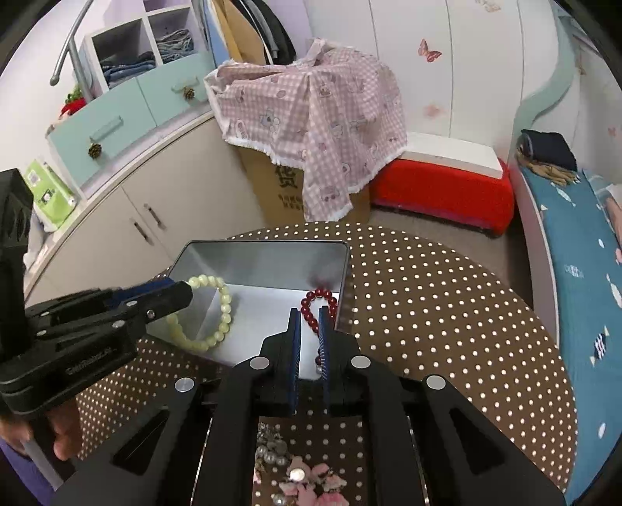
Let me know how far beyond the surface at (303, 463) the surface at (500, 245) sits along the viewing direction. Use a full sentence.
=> The extra depth of the surface at (500, 245) over the surface at (303, 463) is 863mm.
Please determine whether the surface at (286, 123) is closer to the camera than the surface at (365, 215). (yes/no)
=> yes
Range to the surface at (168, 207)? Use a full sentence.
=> The estimated depth of the surface at (168, 207) from the camera is 754mm.
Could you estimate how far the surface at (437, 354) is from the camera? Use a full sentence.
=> The distance between the lens and the surface at (437, 354) is 158mm.
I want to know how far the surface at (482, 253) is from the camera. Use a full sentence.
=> Along the camera's viewing axis, the surface at (482, 253) is 992mm out.
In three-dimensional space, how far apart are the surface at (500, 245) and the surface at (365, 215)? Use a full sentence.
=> The distance separating the surface at (500, 245) and the surface at (365, 215) is roughly 795mm.
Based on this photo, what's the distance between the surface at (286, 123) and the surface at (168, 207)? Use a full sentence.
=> In the real scene, the surface at (286, 123) and the surface at (168, 207) are separated by 503mm, point to point.
